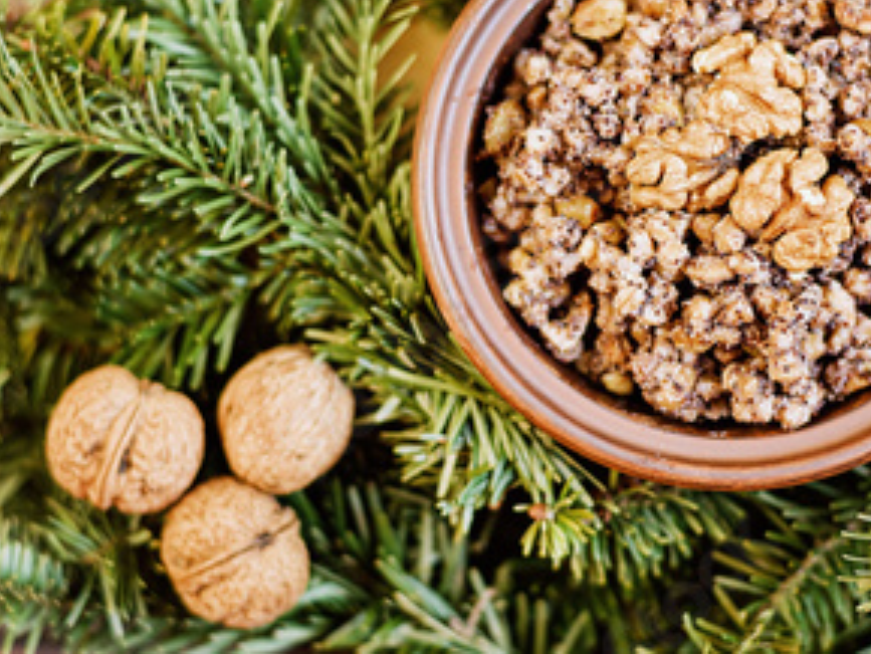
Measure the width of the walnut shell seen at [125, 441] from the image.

0.036 m

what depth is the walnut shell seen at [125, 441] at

0.391 m

